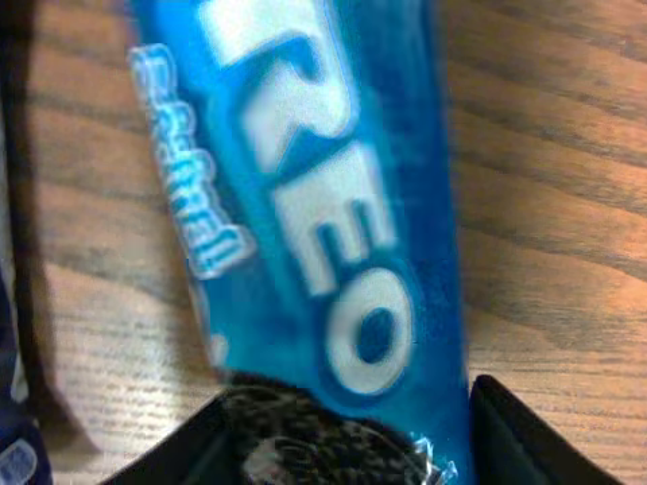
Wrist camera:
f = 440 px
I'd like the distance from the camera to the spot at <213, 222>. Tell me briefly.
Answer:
Roughly 6.4 centimetres from the viewpoint.
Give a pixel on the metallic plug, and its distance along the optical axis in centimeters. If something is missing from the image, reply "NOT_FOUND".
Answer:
NOT_FOUND
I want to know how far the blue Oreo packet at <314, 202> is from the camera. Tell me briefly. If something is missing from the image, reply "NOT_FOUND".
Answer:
Depth: 6.2 centimetres.
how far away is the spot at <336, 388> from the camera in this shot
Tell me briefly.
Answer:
Close to 6.5 centimetres.
